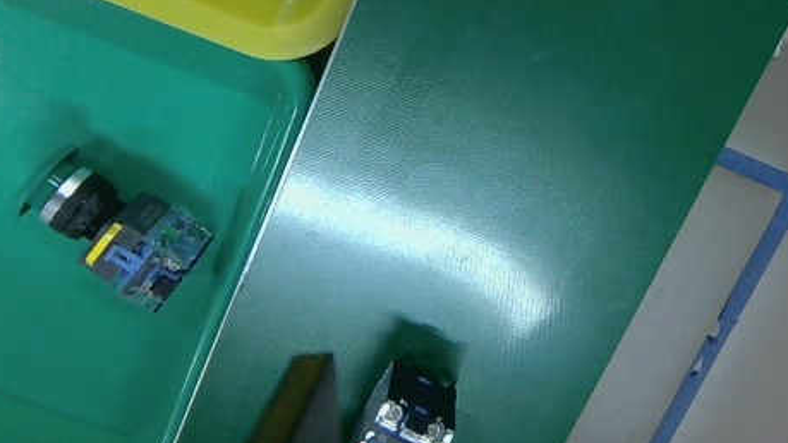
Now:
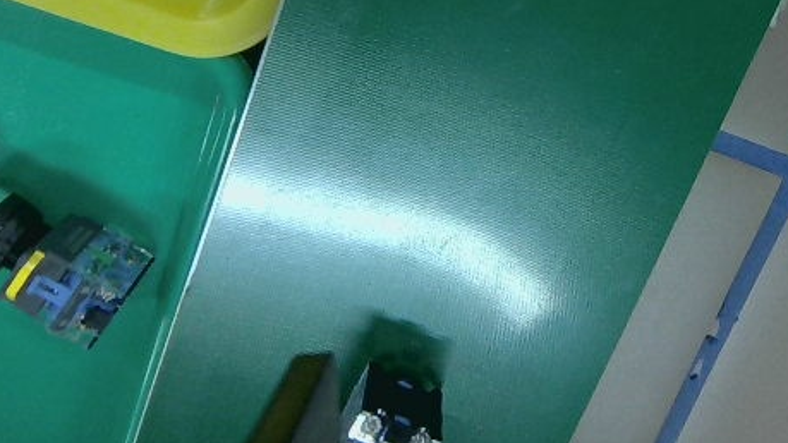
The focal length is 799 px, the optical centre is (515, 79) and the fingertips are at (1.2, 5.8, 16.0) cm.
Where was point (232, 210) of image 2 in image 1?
[284, 219]
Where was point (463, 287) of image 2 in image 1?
[480, 297]
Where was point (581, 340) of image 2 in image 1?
[581, 350]
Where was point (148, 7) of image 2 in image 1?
[226, 11]
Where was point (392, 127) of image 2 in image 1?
[425, 155]
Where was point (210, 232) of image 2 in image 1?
[264, 236]
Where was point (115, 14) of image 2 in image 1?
[193, 16]
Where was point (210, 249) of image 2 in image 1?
[263, 252]
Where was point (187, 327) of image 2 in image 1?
[238, 320]
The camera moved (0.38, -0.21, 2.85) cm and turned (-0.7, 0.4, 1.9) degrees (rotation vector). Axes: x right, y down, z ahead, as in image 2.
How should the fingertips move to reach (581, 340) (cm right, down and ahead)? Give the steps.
In image 1: (581, 350)
Lens distortion: small
With the camera's turn undone = (581, 350) rotated by (0.7, -0.4, -1.9) degrees = (584, 337)
Shift in x = 584 - 581 = 3 px, too small to triangulate
Depth by eye ≈ 28.6 cm
Right of the camera = (x - centre x) · depth / focal length = (581 - 515) · 28.6 / 799 = 2.4 cm
Down from the camera = (y - centre y) · depth / focal length = (340 - 79) · 28.6 / 799 = 9.3 cm
From the fingertips = (right, down, depth) - fingertips = (2.4, 9.3, 28.6) - (1.2, 5.8, 16.0) = (1.2, 3.5, 12.6) cm
Between the fingers? no
